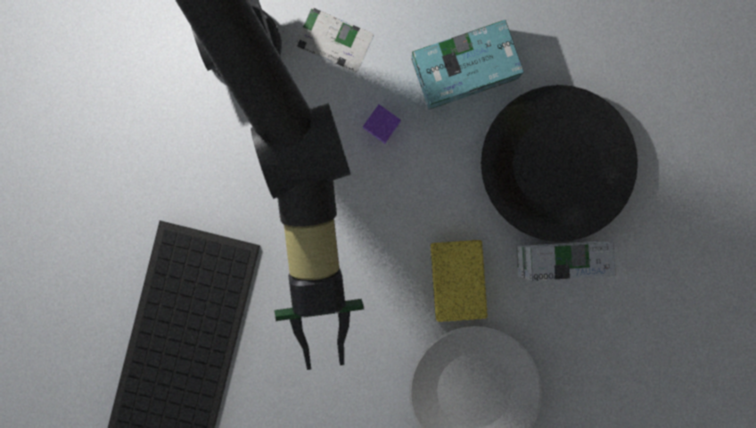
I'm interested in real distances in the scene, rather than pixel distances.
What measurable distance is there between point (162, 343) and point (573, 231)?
532 mm

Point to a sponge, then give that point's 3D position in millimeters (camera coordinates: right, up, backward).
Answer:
(458, 280), at (100, -82, -1627)

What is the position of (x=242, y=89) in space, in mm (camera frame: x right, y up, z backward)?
(-128, 117, -1241)

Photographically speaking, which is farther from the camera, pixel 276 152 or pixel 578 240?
pixel 578 240

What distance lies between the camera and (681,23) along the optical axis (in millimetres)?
1663

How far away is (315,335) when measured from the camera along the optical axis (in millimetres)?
1660

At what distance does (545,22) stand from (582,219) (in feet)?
0.832

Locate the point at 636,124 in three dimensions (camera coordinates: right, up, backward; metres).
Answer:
(0.327, 0.113, -1.661)

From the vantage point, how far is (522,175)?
1657 mm

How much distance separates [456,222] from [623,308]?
9.33 inches

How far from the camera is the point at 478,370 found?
1.654 m

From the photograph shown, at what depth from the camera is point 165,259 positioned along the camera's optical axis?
1.648 meters

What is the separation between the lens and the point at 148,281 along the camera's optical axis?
1.648 m

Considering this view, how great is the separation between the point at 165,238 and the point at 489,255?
40.8 centimetres

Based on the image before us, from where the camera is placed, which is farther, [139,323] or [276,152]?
[139,323]

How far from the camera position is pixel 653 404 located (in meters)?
1.655

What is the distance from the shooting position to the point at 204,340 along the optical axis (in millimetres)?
1644

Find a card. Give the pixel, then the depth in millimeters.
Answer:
[334,39], 1664 millimeters
